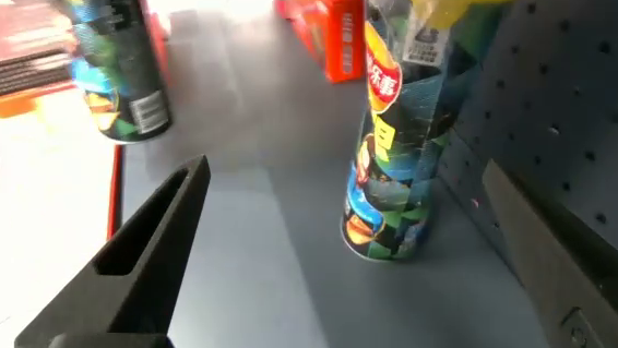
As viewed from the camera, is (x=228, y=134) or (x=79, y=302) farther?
(x=228, y=134)

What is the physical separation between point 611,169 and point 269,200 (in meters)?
0.259

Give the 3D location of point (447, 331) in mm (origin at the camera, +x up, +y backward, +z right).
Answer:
(-116, -254, 102)

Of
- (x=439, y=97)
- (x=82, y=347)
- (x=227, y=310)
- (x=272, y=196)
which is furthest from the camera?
(x=272, y=196)

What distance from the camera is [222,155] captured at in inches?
15.27

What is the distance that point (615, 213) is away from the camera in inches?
7.18

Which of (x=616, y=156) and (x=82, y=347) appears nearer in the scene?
(x=82, y=347)

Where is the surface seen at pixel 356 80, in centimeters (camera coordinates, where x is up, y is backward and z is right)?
(12.6, -47.8, 6.5)

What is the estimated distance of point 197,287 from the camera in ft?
0.938

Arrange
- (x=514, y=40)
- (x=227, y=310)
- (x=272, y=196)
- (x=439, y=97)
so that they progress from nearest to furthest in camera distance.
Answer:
(x=439, y=97) → (x=514, y=40) → (x=227, y=310) → (x=272, y=196)

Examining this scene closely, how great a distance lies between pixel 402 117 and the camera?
0.175m

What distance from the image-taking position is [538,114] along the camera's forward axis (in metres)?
0.212

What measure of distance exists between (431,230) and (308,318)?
0.432 feet

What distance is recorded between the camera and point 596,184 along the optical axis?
0.619ft

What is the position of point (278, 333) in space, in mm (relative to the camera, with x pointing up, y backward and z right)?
(-117, -260, -21)

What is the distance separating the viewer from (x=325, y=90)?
1.535ft

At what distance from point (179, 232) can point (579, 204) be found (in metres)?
0.221

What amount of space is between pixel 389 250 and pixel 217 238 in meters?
0.149

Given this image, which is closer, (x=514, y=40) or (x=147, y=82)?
(x=514, y=40)

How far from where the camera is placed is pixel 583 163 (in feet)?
0.634

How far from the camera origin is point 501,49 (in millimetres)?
225

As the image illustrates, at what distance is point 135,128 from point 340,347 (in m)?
0.242

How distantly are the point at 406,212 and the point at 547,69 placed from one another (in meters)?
0.118
